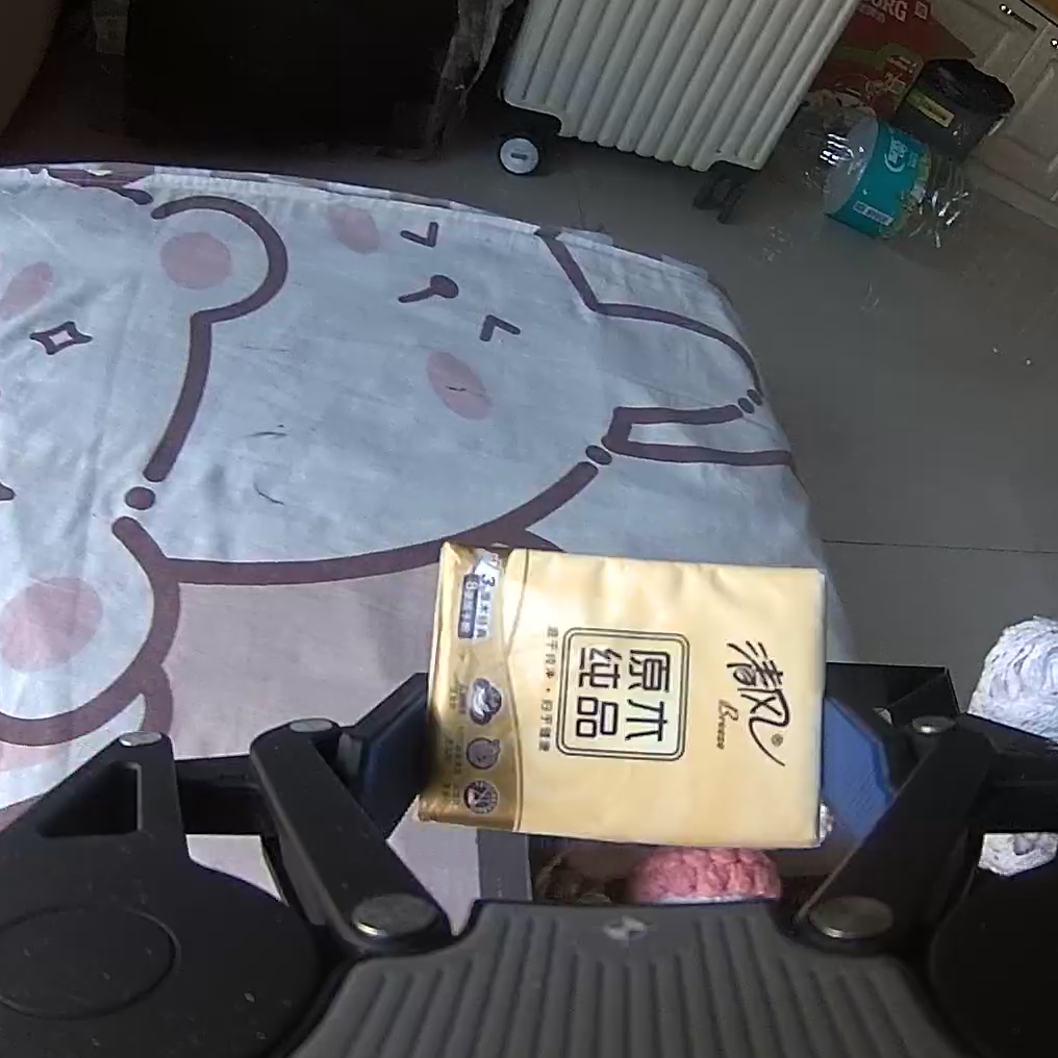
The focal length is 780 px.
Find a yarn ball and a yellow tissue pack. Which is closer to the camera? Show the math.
Yarn ball: at (674, 874), depth ≈ 25.0 cm
Yellow tissue pack: at (615, 700), depth ≈ 13.0 cm
Depths: 13.0 < 25.0
Answer: yellow tissue pack
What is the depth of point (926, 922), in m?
0.060
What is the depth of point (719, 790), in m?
0.124
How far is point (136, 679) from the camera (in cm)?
25.4
